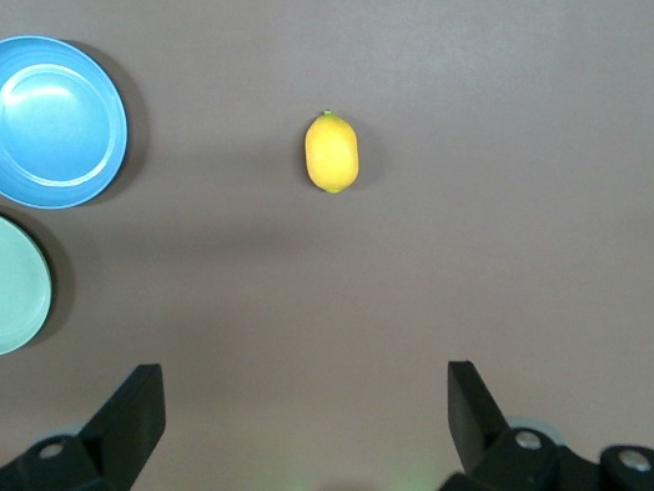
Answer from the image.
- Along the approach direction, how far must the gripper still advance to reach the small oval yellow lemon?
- 0.362 m
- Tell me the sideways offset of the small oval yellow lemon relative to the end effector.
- 0.006 m to the right
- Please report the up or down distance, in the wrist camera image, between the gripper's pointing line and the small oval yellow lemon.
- 0.073 m up
